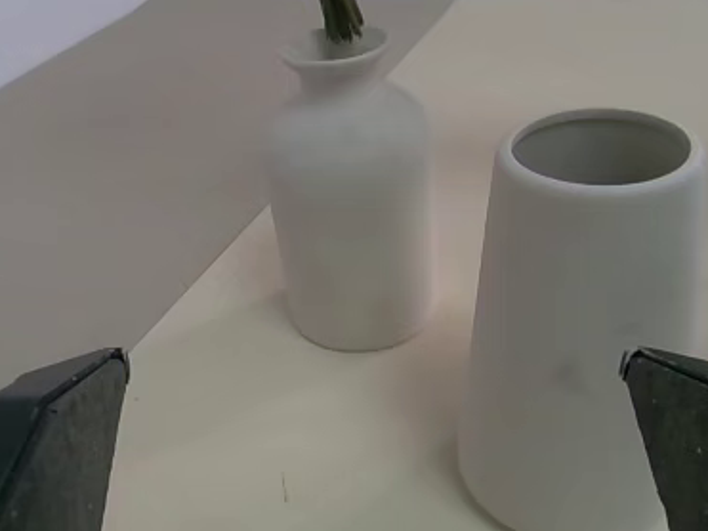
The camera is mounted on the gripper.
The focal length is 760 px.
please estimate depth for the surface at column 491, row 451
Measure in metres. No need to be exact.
Somewhere near 0.26 metres.
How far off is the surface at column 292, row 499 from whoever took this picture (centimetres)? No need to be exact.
It's roughly 29 centimetres from the lens.
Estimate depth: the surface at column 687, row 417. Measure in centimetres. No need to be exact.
Roughly 9 centimetres.
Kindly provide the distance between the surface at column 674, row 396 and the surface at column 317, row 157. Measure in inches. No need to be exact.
My estimate is 9 inches.
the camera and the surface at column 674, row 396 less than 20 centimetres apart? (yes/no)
yes
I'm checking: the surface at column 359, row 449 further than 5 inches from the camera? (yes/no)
yes
